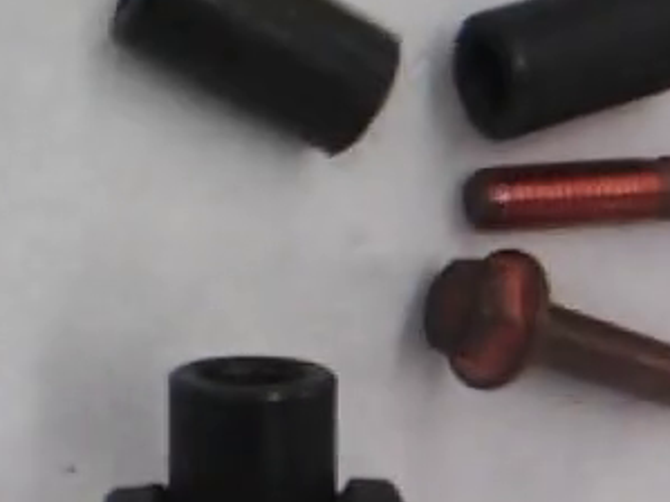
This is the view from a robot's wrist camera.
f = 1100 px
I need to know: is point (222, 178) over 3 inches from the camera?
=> yes
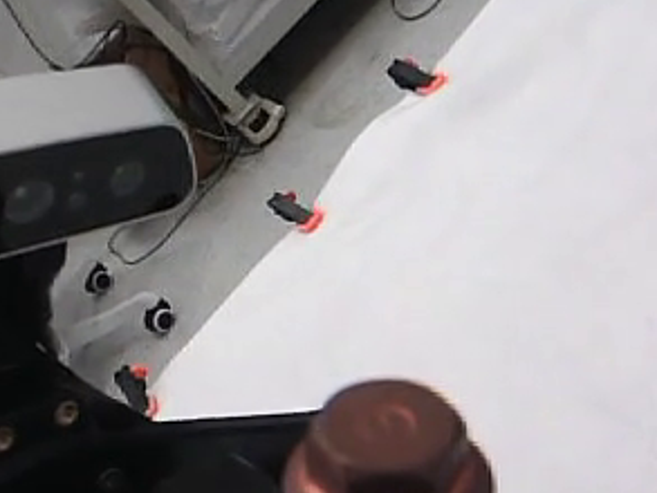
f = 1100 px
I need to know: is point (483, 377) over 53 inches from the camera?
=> no
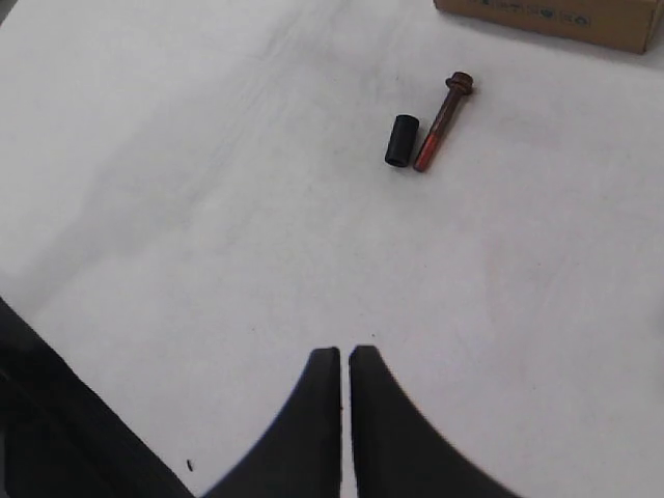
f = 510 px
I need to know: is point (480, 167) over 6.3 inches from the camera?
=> yes
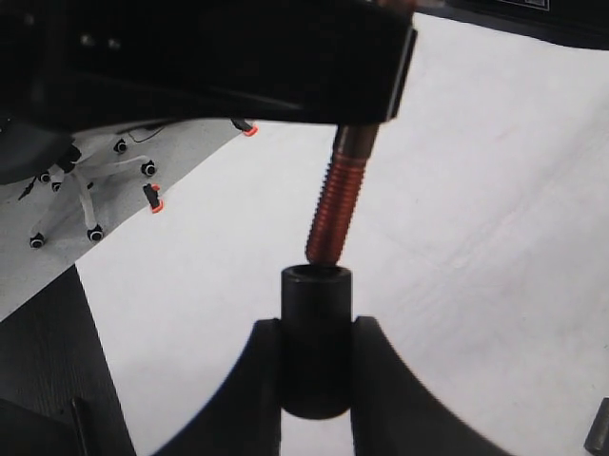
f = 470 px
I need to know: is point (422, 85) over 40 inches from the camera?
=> no
